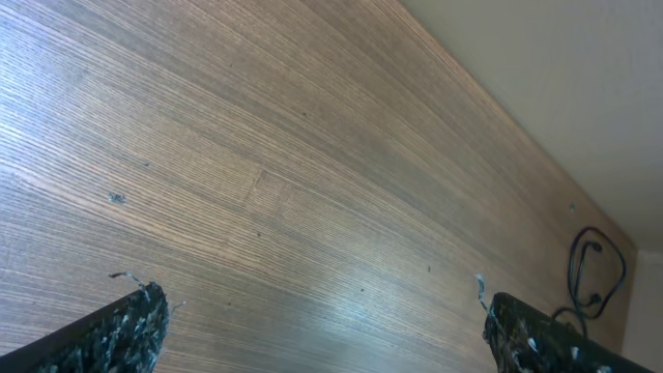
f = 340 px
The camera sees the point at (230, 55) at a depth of 32.5 cm.
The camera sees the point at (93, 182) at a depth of 26.7 cm.
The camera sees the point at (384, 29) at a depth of 42.3 cm.
